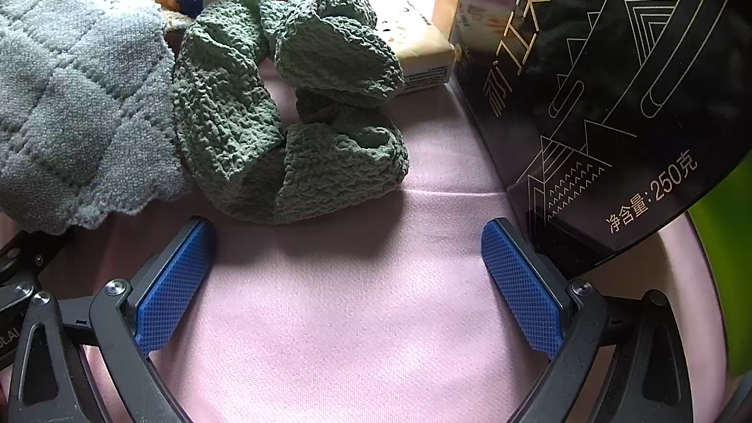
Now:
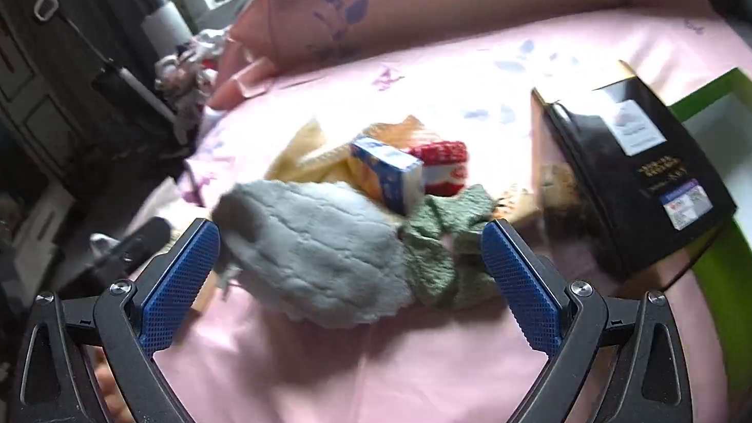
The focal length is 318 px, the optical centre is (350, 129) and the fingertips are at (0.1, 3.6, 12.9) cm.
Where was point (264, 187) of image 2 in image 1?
out of view
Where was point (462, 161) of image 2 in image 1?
out of view
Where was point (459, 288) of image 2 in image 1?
[286, 170]
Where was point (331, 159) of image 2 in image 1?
out of view
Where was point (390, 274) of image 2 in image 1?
[136, 113]
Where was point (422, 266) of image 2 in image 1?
[206, 107]
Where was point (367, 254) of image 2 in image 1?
[99, 63]
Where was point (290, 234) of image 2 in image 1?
out of view
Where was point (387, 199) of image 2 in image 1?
out of view
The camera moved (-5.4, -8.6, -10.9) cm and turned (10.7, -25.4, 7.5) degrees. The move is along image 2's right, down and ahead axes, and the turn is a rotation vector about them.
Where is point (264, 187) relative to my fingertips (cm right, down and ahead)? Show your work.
Match in image 1: out of view, so can't triangulate
Depth by eye ≈ 22.6 cm
Right of the camera ≈ -6.3 cm
Down from the camera ≈ 4.3 cm
From the fingertips = (right, down, depth) - fingertips = (-6.3, 4.3, 22.6) - (0.1, 3.6, 12.9) = (-6.4, 0.7, 9.7) cm
Between the fingers? no
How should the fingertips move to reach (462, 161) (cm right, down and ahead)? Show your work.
Match in image 1: out of view, so can't triangulate
Depth by eye ≈ 26.9 cm
Right of the camera ≈ 10.0 cm
Down from the camera ≈ 2.9 cm
From the fingertips = (right, down, depth) - fingertips = (10.0, 2.9, 26.9) - (0.1, 3.6, 12.9) = (9.9, -0.7, 14.0) cm
Between the fingers? no
